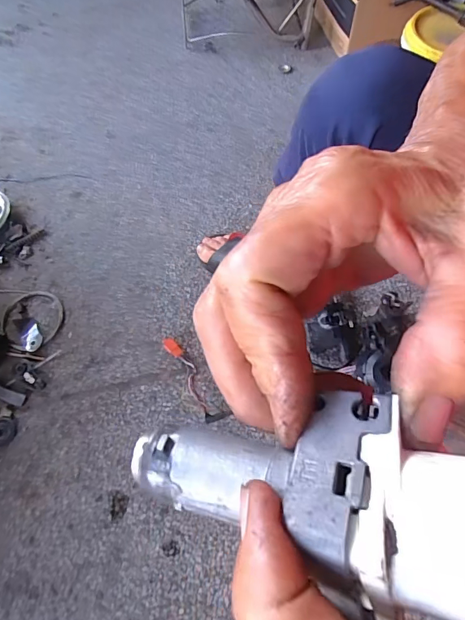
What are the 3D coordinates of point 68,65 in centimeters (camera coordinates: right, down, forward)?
(-41.8, -61.9, 93.5)

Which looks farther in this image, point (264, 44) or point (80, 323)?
point (264, 44)

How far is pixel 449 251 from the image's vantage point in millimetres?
118

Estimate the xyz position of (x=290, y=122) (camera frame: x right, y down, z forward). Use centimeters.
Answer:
(13.0, -42.0, 85.7)

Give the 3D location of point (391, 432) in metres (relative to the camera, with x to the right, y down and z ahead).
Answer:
(0.038, 0.027, 0.105)

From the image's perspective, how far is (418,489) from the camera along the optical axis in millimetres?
95

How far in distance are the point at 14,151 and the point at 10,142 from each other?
0.04 metres

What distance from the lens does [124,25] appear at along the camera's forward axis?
99.2 cm

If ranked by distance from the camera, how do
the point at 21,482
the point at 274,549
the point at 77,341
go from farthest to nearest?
the point at 77,341
the point at 21,482
the point at 274,549

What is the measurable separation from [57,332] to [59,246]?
170mm

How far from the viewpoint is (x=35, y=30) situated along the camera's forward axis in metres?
0.99

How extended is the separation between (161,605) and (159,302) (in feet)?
1.29

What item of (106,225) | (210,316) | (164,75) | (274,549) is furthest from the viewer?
(164,75)

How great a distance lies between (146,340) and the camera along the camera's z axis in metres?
0.68

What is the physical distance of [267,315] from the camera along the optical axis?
0.348 feet

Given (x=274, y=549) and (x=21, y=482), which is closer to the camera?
(x=274, y=549)

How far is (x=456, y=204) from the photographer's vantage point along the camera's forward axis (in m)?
0.12

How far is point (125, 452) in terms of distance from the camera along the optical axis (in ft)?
2.04

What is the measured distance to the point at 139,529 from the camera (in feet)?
1.93

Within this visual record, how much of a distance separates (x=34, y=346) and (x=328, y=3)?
0.95m

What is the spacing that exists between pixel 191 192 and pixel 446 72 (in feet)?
2.04

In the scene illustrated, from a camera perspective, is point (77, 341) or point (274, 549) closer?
point (274, 549)

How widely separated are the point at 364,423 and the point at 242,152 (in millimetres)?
809
